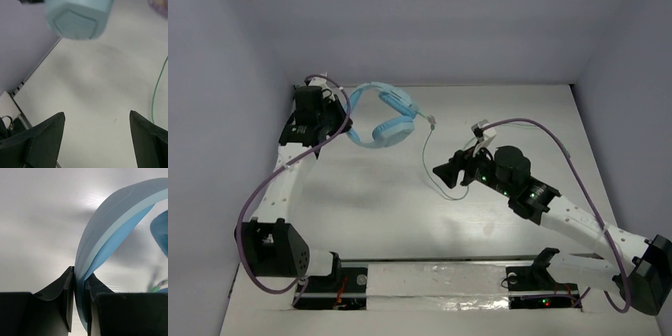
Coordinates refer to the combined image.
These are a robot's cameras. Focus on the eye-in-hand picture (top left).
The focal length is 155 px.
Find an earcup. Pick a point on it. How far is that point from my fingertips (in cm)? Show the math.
Where the fingertips would meet: pixel (96, 114), depth ~ 14.9 cm
Earcup: pixel (79, 17), depth ~ 21.3 cm
Ahead = object depth - fingertip depth = 21.3 - 14.9 = 6.4 cm
Right of the fingertips ~ -2.7 cm
Down from the fingertips ~ -12.6 cm
Distance = sqrt(ahead**2 + right**2 + down**2) = sqrt(6.4**2 + (-2.7)**2 + (-12.6)**2) = 14.4 cm
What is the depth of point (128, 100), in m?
0.398
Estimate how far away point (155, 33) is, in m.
0.449
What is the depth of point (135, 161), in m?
0.331
